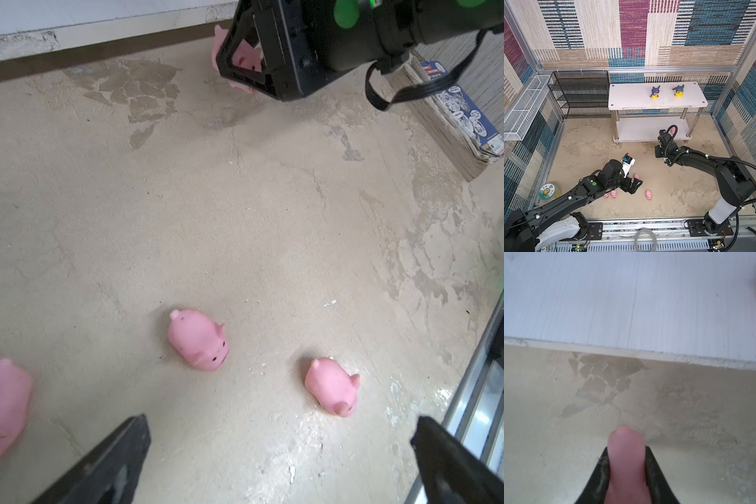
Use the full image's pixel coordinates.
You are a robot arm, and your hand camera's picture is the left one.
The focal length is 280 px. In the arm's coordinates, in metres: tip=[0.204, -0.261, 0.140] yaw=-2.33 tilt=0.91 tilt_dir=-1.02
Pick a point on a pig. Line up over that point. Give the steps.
Pig: pixel (332, 386)
Where the gripper would land: (222, 387)
Gap right in the image ≈ 0.080 m
Gap up in the image ≈ 0.000 m
Image right, in the arm's axes = (cos(yaw), sin(yaw)) = (cos(-2.33), sin(-2.33)) = (-0.688, -0.725)
Image up, in the arm's axes = (-sin(yaw), cos(yaw)) = (0.725, -0.688)
Move = gap right × image right + gap up × image up = 0.080 × (-0.688, -0.725) + 0.000 × (0.725, -0.688) = (-0.055, -0.058) m
New position = tip + move = (0.204, -0.261) + (-0.055, -0.058) = (0.149, -0.319) m
Length of the move = √((-0.055)² + (-0.058)²) = 0.080 m
Lined up before moving (within 0.02 m)? 0.080 ≥ 0.02, so no
